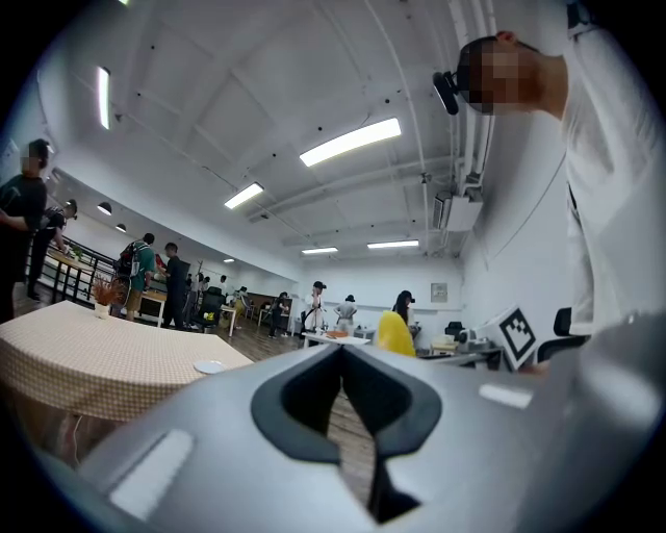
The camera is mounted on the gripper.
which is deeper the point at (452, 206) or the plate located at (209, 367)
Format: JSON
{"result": "point at (452, 206)"}
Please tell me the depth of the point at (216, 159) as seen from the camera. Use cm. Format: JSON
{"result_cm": 244.2}
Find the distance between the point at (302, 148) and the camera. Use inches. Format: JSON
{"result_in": 89.7}
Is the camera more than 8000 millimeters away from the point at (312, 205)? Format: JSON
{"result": false}
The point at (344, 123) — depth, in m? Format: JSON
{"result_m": 1.811}
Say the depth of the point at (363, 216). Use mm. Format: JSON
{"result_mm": 3622}
